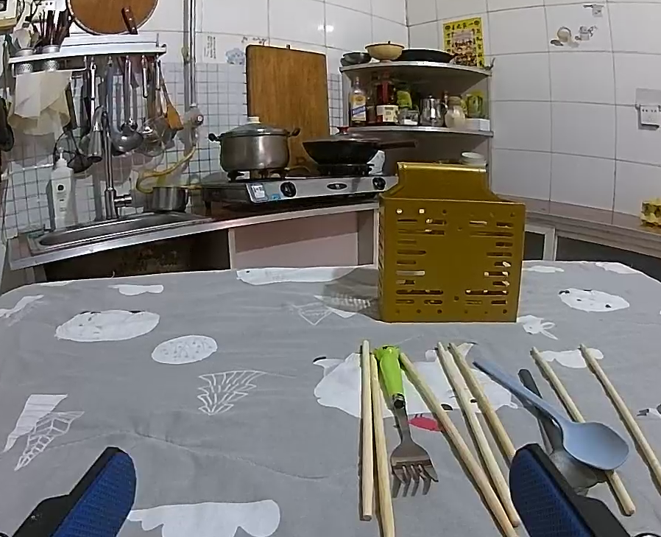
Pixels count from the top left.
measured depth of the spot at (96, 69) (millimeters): 1373
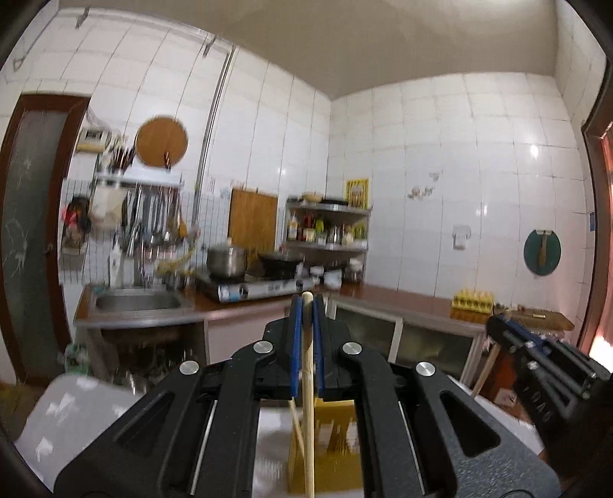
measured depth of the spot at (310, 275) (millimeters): 2120
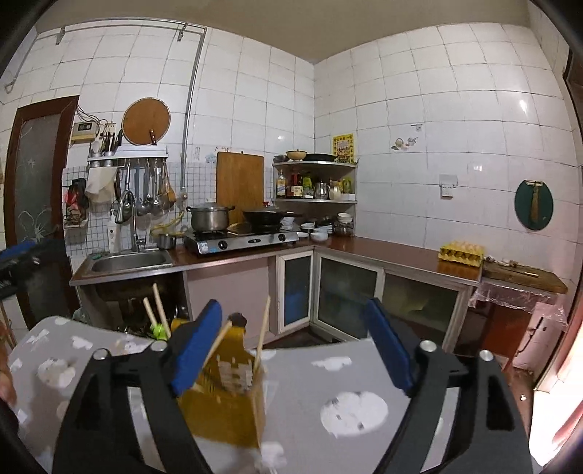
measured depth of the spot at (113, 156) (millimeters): 1031
